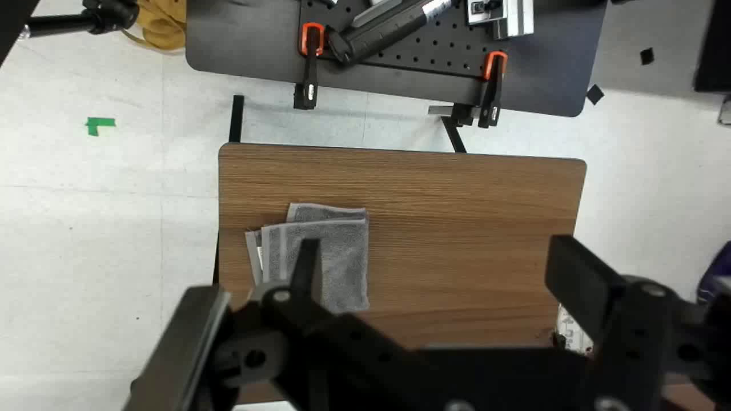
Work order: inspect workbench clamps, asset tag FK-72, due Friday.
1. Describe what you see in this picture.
A wooden-topped table with a folded cloth on it stands on a pale floor beside a dark table with clamps and equipment, with black gripper parts in the foreground.
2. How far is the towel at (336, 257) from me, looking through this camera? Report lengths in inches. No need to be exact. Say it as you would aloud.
Twenty-six inches
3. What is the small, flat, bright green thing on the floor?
A piece of green tape
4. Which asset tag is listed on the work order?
FK-72
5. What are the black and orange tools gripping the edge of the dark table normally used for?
Holding things firmly in place
